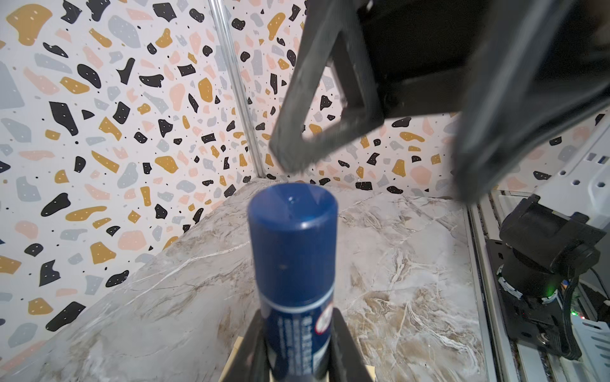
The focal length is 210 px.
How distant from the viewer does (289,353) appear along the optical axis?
6.2cm

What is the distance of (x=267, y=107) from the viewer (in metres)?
0.769

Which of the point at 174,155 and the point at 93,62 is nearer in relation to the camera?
the point at 93,62

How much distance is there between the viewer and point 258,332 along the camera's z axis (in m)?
0.068

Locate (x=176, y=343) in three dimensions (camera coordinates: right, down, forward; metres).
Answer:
(-0.216, 0.230, 0.372)

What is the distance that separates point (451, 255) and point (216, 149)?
0.716m

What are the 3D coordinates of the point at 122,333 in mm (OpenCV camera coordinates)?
(-337, 233, 403)

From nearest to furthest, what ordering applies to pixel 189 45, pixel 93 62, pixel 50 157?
pixel 50 157 → pixel 93 62 → pixel 189 45

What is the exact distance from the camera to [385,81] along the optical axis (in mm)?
116

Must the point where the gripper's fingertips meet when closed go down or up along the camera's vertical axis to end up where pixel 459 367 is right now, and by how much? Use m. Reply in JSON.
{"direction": "down", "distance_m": 0.157}

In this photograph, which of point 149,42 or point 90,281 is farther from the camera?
point 149,42

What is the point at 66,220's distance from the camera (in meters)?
0.438

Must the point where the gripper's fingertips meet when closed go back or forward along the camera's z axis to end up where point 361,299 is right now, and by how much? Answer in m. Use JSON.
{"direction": "forward", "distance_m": 0.291}

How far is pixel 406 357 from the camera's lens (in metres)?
0.305

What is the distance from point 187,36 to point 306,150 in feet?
2.406

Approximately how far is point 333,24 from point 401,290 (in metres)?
0.407

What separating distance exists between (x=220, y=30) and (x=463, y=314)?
91.1 cm

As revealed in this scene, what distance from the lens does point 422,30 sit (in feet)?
0.309

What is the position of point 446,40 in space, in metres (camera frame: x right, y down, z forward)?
(0.062, -0.064, 0.091)

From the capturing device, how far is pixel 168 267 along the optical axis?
0.527 m

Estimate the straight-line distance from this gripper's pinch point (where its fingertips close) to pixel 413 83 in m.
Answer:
0.122

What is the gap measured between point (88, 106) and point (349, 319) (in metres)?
0.650

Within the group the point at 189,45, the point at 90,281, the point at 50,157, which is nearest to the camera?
the point at 50,157

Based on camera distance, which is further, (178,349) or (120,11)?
(120,11)

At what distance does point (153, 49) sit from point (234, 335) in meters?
0.647

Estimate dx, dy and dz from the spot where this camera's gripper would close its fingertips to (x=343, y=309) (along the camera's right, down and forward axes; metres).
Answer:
(0.075, 0.127, 0.281)

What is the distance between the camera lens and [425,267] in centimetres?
41.7
